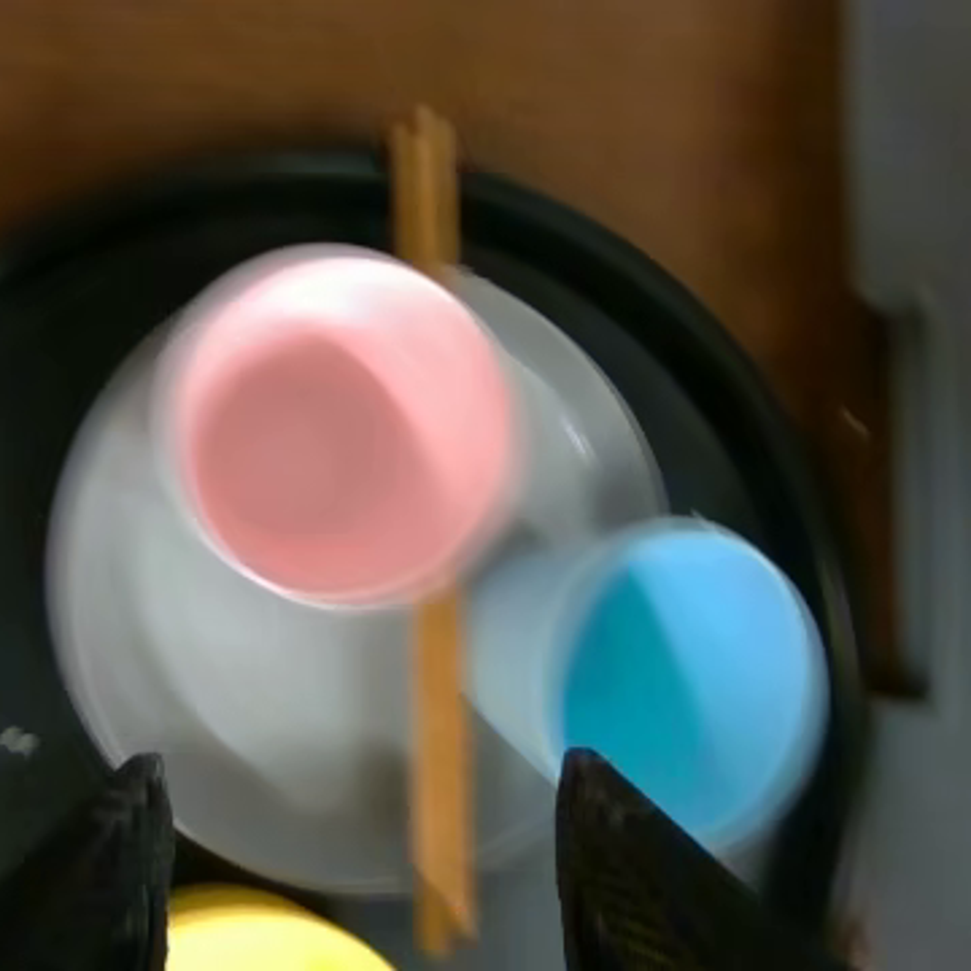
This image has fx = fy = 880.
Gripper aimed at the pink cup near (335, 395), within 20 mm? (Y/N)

Y

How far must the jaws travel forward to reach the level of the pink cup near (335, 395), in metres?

0.111 m or so.

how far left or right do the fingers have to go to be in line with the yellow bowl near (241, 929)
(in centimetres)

About 3.3 cm left.

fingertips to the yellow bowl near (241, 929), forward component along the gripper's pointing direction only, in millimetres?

Around 81 mm to go.

